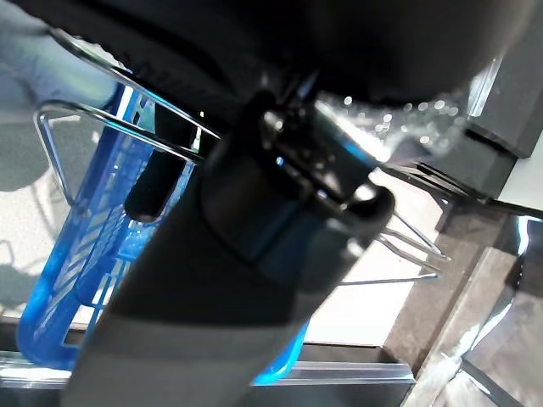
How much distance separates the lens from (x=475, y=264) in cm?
73.0

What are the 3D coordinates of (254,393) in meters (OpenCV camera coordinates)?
(-0.038, 0.398, 0.571)

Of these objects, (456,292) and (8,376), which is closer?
(8,376)

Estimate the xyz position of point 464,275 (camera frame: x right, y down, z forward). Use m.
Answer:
(0.563, 0.177, 0.746)

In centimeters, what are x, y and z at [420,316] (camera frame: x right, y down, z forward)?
(48.0, 32.8, 82.8)

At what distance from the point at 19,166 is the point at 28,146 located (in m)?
0.04

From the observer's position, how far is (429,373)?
0.80 meters

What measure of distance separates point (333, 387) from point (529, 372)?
56.7cm

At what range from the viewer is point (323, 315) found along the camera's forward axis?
0.77m

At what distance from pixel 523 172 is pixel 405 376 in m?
0.65

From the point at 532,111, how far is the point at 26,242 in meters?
1.08

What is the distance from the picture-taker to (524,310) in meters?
0.78

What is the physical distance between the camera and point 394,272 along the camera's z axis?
83.2 cm

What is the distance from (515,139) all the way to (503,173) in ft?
0.33

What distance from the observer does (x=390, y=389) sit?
2.460 ft

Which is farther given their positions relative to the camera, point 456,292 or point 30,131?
point 456,292

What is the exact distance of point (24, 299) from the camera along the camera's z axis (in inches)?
19.13

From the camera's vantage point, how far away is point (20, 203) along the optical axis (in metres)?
0.45

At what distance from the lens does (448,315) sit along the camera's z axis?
75.8cm

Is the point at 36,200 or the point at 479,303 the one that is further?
the point at 479,303

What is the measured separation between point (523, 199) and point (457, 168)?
20.9 centimetres
